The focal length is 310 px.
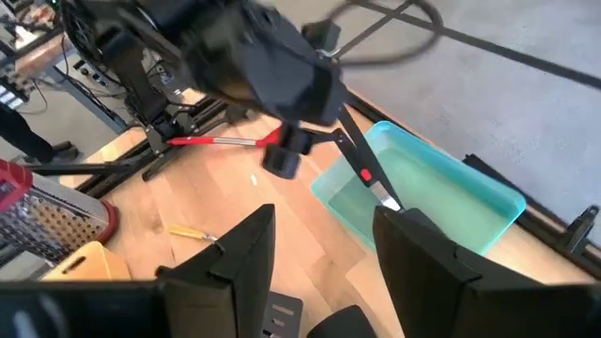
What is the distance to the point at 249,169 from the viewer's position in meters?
0.662

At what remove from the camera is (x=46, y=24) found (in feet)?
5.462

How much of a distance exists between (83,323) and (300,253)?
504 millimetres

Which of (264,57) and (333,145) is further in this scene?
(333,145)

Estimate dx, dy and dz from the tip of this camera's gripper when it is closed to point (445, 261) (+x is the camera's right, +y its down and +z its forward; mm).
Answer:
(22, 2, -42)

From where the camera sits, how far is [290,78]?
244mm

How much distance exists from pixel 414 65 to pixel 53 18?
2.130 meters

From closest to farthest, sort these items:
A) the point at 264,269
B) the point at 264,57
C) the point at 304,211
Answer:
the point at 264,269 → the point at 264,57 → the point at 304,211

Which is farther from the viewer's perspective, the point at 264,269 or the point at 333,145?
the point at 333,145

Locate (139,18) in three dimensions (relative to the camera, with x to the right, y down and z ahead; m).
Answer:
(-0.128, -0.119, 0.241)

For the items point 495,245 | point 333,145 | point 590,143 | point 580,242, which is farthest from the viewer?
point 590,143

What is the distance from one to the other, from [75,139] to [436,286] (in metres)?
3.045

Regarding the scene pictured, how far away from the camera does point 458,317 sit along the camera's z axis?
0.060 meters

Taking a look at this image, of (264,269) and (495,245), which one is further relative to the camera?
(495,245)

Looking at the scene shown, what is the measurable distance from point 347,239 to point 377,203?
82 mm

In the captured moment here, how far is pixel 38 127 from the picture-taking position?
8.934 feet

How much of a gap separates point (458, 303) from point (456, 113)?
69.73 inches

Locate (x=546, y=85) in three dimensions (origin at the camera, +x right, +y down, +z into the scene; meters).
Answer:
(1.261, -0.415, 1.539)

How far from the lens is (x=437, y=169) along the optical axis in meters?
0.519

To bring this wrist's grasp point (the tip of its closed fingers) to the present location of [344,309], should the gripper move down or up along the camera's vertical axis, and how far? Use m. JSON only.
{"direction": "down", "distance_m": 0.174}

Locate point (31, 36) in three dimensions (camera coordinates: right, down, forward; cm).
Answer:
(-146.5, -71.7, 165.4)

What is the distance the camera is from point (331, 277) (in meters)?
0.482

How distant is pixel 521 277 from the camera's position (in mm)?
61

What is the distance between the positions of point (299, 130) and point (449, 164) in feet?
0.915

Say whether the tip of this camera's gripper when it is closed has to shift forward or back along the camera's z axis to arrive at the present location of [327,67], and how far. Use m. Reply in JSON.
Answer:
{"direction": "forward", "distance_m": 0.163}

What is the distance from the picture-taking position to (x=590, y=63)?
1.541 m

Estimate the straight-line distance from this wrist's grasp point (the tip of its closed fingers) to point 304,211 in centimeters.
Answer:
45.9
